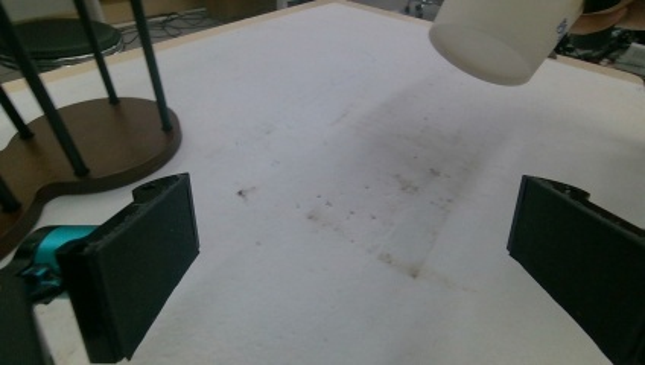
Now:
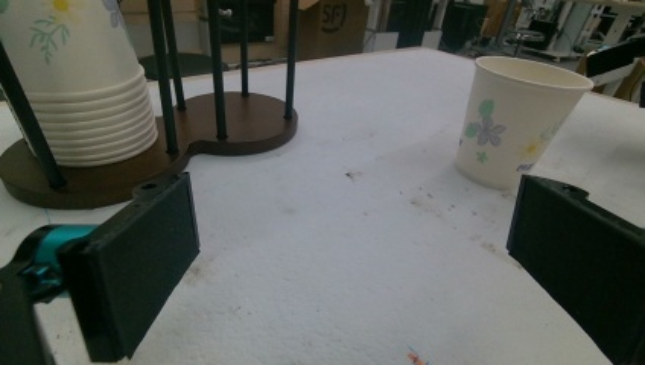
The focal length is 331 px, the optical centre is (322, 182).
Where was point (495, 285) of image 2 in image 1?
[389, 305]
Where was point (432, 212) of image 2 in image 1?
[331, 225]
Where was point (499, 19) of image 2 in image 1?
out of view
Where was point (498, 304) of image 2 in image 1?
[391, 329]
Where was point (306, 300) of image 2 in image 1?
out of view
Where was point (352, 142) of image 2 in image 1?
[246, 146]
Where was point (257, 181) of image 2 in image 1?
hidden
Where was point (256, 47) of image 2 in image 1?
[157, 1]
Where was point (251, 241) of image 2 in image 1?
hidden
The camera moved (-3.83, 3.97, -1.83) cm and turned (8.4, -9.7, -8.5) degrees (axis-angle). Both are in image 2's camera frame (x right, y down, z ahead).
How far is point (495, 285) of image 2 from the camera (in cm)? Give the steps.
Match in image 1: (389, 305)
Lens distortion: small
Corrected for the turn = (389, 305) rotated by (-8.4, 9.7, 8.5) degrees = (432, 386)
Disparity in y = 386 - 285 = 101 px
Pixels from centre = 386 - 182 = 204 px
Depth = (focal length × move down - pixels from centre × move ahead) / disparity = (331 × 3.97 - 204 × (-1.83)) / 101 = (1314.07 - (-373.32)) / 101 = 1687.39 / 101 = 16.7 cm
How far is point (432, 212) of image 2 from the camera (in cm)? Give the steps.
Match in image 1: (331, 225)
Lens distortion: small
Corrected for the turn = (331, 225) rotated by (-8.4, 9.7, 8.5) degrees = (378, 282)
Disparity in y = 282 - 212 = 70 px
Pixels from centre = 282 - 182 = 100 px
Depth = (focal length × move down - pixels from centre × move ahead) / disparity = (331 × 3.97 - 100 × (-1.83)) / 70 = (1314.07 - (-183)) / 70 = 1497.07 / 70 = 21.4 cm
